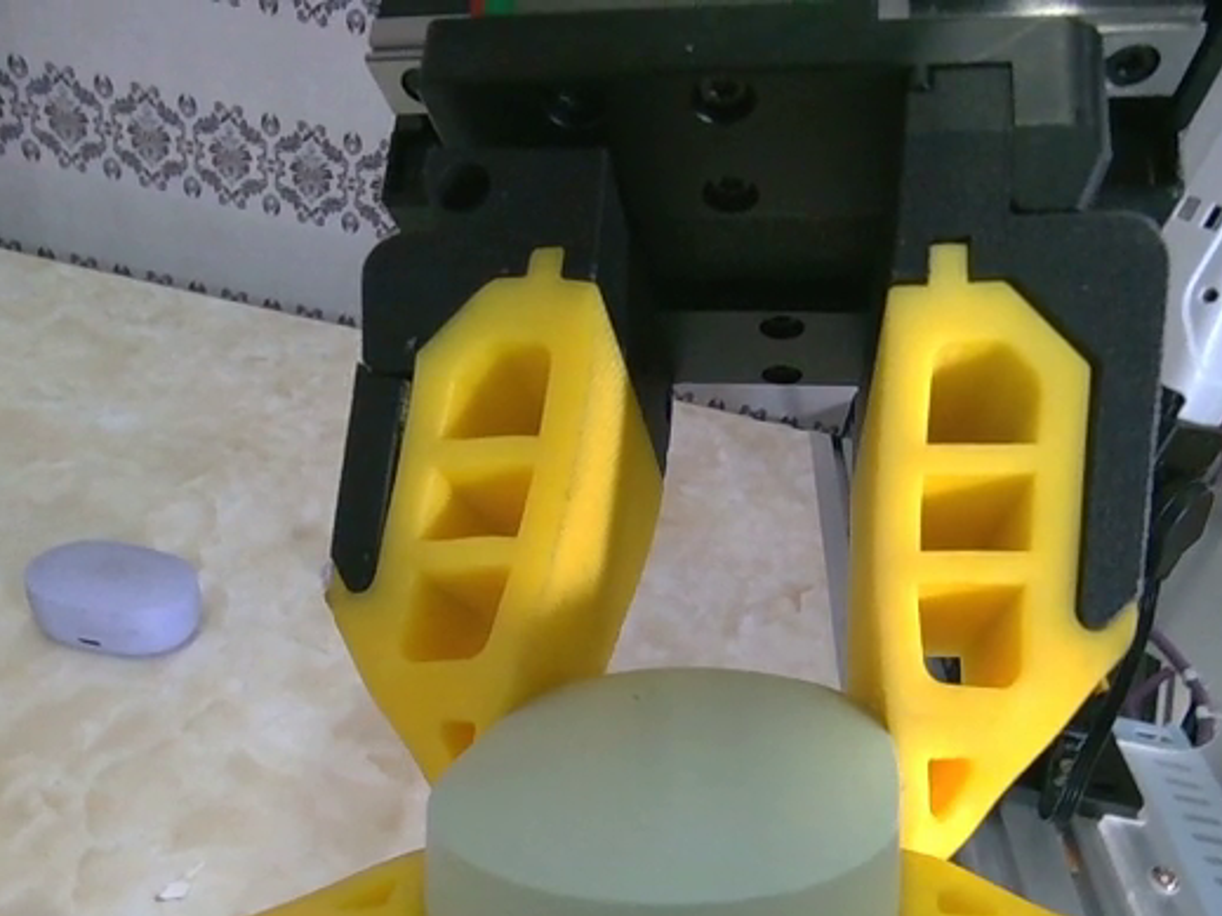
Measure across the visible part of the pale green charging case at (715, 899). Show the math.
Real size ≈ 3.6 cm
Edge pixels: (427, 899), (898, 899)
Size in pixels = 898 - 427 = 471 px
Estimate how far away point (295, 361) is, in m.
0.574
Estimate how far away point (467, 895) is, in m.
0.068
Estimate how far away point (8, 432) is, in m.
0.449
